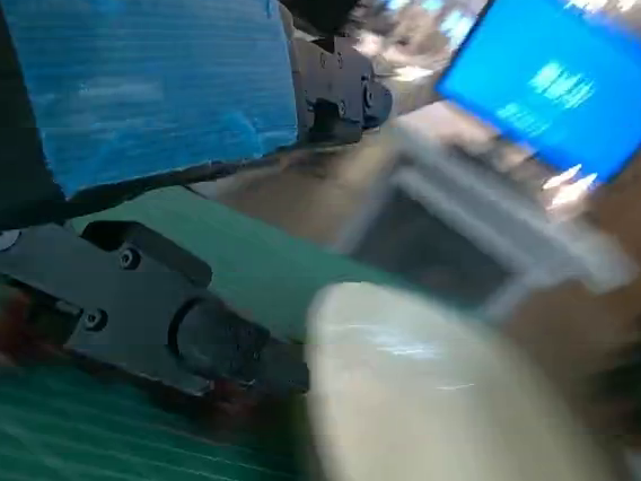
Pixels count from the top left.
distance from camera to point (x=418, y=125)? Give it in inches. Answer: around 50.9in
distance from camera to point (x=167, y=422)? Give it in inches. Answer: around 9.7in
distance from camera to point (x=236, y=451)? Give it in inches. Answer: around 10.0in
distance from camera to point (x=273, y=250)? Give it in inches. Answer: around 17.4in
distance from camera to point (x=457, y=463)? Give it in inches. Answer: around 13.6in
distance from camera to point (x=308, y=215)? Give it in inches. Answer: around 84.4in
